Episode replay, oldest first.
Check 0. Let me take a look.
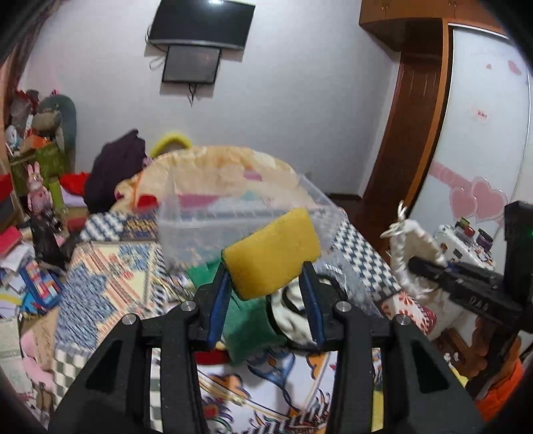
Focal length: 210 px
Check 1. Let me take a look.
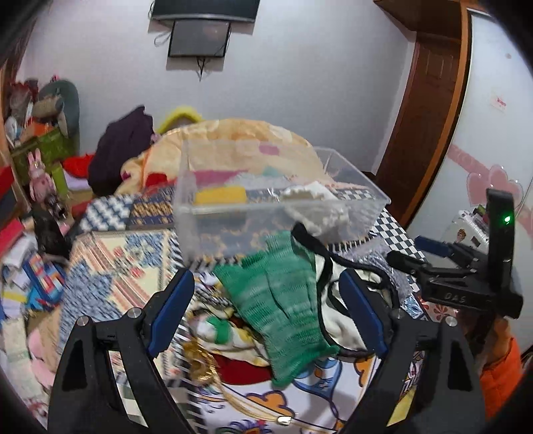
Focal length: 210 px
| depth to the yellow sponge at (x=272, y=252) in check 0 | 0.109 m |
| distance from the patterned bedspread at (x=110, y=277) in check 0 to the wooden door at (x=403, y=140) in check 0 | 2.427 m |
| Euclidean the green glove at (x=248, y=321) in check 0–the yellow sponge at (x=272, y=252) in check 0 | 0.090 m |
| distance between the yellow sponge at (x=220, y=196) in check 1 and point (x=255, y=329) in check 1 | 0.166 m |
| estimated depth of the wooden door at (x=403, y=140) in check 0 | 1.730 m |
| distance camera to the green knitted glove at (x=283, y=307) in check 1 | 0.129 m |
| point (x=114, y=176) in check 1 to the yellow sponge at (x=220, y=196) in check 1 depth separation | 0.333 m |
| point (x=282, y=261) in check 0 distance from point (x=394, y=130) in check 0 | 2.433 m |
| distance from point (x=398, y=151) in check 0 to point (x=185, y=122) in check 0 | 2.103 m |
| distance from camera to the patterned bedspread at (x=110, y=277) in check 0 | 0.199 m |
